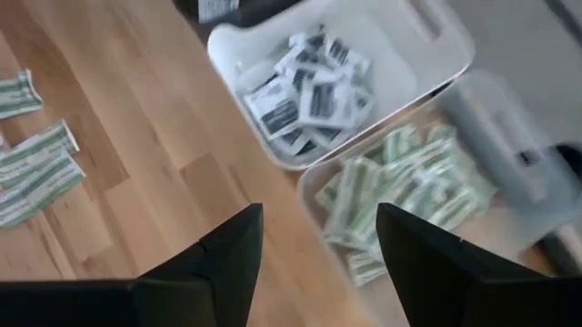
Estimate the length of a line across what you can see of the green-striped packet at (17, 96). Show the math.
Physical span ~ 3.8 cm
Edges: (13, 78), (22, 113)
Span in pixels = sqrt((22 - 13)**2 + (113 - 78)**2) = 36 px
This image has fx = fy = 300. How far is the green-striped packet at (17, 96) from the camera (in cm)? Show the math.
Distance = focal length * physical span / span in pixels = 300 * 3.8 / 36 = 31.7 cm
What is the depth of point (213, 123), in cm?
30.8
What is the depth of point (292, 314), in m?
0.283
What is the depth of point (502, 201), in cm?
30.0
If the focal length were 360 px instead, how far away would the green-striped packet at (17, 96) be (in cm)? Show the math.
Distance = focal length * physical span / span in pixels = 360 * 3.8 / 36 = 38.0 cm
